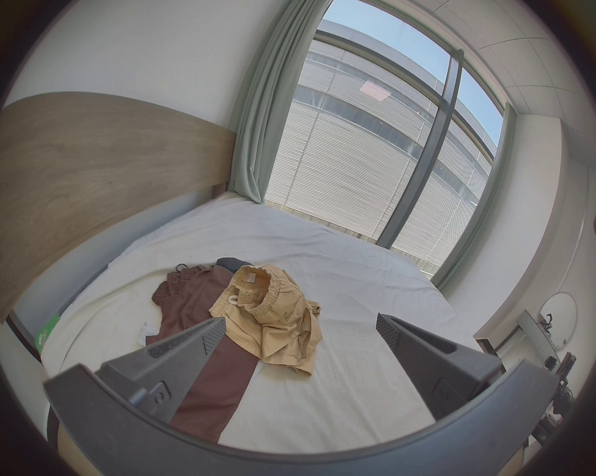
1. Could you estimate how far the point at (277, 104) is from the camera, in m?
0.934 meters
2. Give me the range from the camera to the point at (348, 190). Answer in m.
1.386 meters
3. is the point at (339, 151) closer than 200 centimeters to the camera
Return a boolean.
True
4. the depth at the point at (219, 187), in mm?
1140 millimeters
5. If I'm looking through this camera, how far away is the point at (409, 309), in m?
0.703 meters
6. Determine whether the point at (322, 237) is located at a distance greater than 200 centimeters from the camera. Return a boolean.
False
